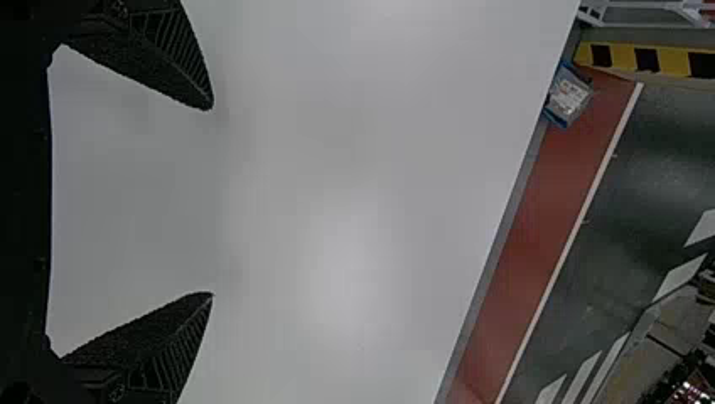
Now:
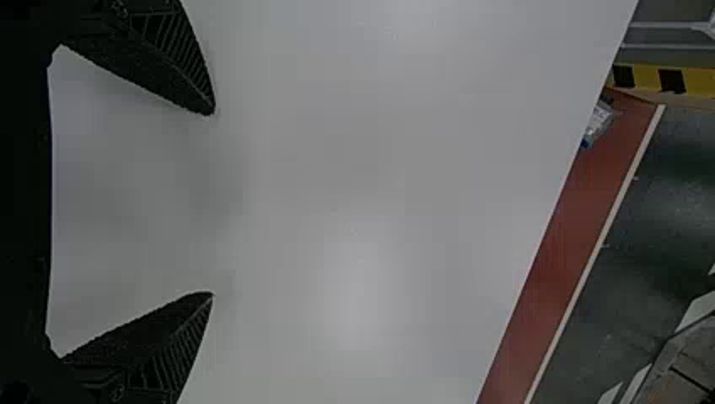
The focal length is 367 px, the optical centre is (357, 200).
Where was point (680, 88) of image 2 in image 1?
[655, 67]
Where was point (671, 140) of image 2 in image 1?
[650, 118]
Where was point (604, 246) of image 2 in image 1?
[584, 222]
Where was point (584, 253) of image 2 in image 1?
[565, 229]
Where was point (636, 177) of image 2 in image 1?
[615, 155]
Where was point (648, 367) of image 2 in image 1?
[626, 335]
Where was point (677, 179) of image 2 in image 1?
[655, 155]
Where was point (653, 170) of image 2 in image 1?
[632, 147]
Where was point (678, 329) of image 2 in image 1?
[655, 298]
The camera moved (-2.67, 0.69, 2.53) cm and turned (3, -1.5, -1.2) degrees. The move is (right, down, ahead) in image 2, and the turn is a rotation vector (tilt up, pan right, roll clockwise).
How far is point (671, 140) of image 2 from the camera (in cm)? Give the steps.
In image 1: (650, 118)
Lens distortion: small
Without the rotation = (650, 118) rotated by (-3, 1.5, 1.2) degrees = (665, 143)
Shift in x = 665 - 671 = -6 px, too small to triangulate
Estimated depth ≈ 255.2 cm
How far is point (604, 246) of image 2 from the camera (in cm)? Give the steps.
In image 1: (584, 222)
Lens distortion: small
Without the rotation = (584, 222) rotated by (-3, 1.5, 1.2) degrees = (598, 247)
Shift in x = 598 - 604 = -6 px, too small to triangulate
Estimated depth ≈ 263.6 cm
